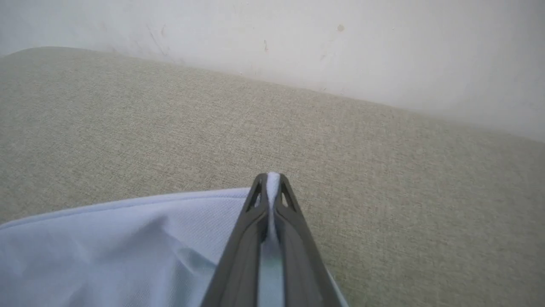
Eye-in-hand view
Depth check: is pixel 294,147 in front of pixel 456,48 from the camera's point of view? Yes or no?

yes

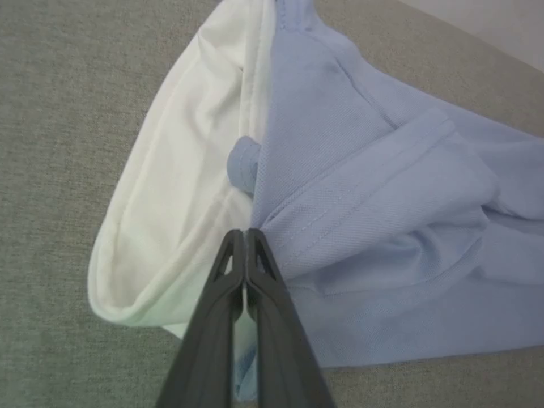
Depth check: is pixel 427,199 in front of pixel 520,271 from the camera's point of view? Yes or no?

yes

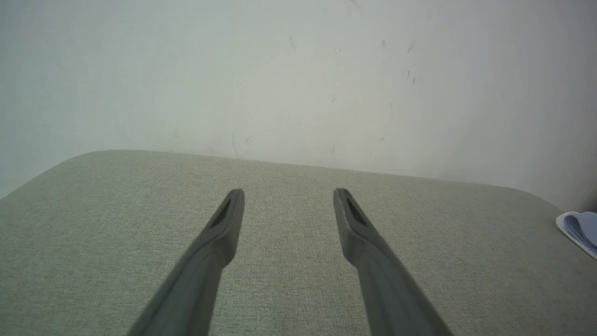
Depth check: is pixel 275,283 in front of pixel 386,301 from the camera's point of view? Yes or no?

no

